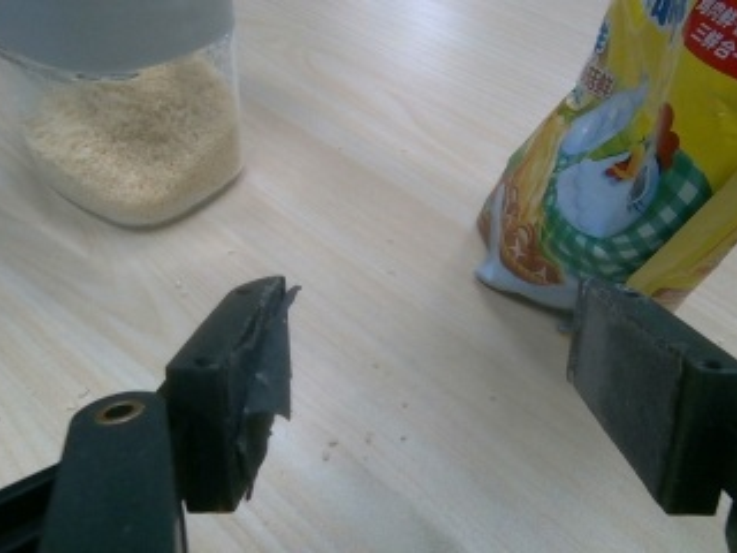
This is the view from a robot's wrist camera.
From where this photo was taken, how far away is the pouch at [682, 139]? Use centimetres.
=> Approximately 10.8 centimetres
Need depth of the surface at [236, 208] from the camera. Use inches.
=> Approximately 8.8 inches
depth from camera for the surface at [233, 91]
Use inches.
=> Approximately 8.0 inches
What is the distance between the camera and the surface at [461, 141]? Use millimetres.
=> Approximately 281 millimetres
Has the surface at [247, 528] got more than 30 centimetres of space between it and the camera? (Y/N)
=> N
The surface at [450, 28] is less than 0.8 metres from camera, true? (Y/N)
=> Y
